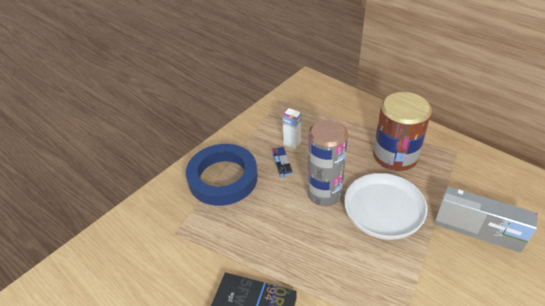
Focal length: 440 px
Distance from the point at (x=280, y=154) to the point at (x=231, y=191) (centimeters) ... 11.7
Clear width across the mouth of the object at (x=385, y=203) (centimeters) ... 11.4
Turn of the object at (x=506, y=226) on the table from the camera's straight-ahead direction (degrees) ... 62
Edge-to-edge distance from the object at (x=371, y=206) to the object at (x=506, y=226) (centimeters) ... 1.4
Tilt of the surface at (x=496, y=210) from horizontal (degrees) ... 1
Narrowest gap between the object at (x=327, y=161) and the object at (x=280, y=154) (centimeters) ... 3.6
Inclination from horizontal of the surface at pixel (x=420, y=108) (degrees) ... 0
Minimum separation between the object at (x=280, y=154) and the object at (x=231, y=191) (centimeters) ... 3.3
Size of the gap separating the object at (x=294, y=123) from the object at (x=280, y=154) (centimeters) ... 1.3
